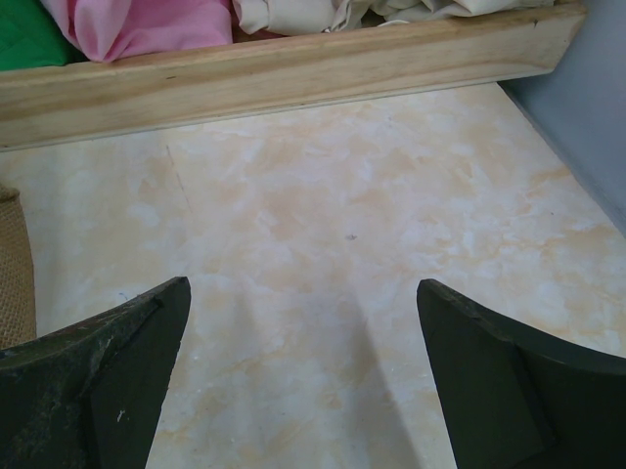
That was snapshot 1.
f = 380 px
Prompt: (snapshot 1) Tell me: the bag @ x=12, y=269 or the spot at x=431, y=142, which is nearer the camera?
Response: bag @ x=12, y=269

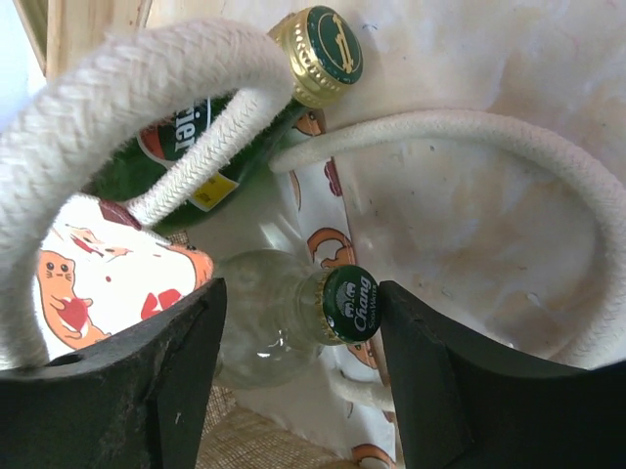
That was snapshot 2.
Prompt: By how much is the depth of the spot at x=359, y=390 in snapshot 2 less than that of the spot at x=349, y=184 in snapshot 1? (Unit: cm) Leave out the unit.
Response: 7.5

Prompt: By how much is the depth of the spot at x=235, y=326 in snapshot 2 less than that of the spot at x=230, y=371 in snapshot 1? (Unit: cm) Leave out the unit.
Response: 3.4

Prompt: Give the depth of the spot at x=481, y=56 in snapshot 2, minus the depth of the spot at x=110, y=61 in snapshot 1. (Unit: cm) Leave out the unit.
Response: -12.8

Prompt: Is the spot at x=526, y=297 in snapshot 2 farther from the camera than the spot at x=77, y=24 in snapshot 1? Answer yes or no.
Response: no

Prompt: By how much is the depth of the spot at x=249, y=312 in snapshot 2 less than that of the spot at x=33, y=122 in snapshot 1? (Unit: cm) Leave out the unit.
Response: 9.9

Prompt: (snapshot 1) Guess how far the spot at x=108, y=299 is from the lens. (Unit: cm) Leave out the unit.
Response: 21.5

